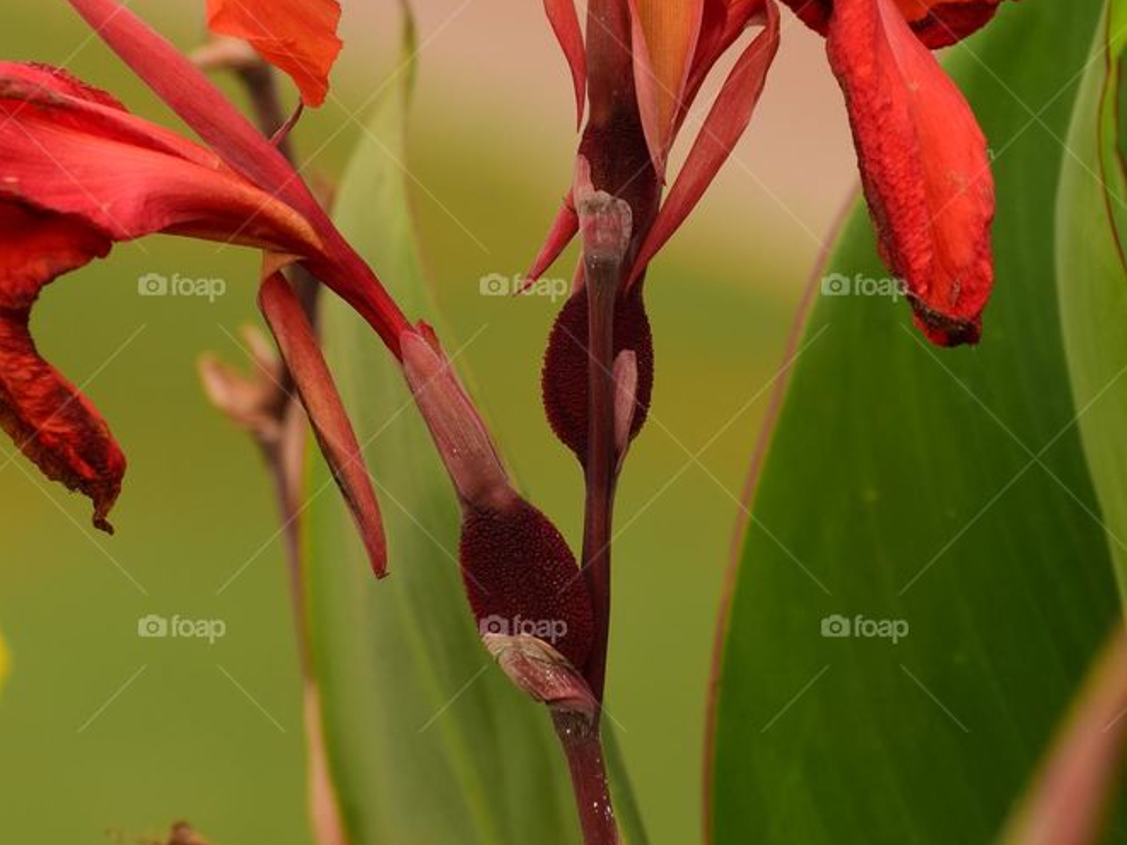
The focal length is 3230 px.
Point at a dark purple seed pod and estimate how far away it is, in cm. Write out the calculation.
Location: (525, 577)
Edges: (473, 506), (583, 663)
Span in the image = sqrt((583 - 473)**2 + (663 - 506)**2) = 192 px
Physical span ~ 1.6 cm
Distance from the camera = focal length * physical span / span in the image = 3230 * 1.6 / 192 = 26.9 cm
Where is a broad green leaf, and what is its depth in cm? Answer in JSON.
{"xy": [446, 734], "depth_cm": 37.5}
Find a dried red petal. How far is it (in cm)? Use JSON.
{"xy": [5, 210], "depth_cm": 28.2}
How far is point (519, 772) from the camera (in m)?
0.38
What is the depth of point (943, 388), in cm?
36.6
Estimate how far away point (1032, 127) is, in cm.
36.7
